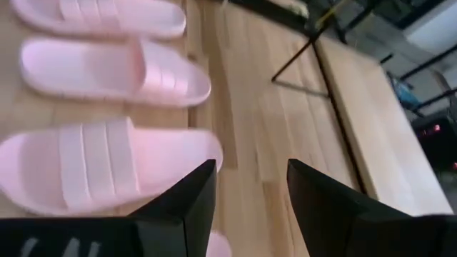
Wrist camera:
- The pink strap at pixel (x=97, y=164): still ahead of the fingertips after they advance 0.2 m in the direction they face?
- no
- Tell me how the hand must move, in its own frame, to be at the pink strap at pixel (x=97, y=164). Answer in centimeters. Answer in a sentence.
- Using the gripper's own axes, the move from the fingertips to the pink strap at pixel (x=97, y=164) is 15.7 cm to the left, 6.8 cm down and 12.2 cm forward.
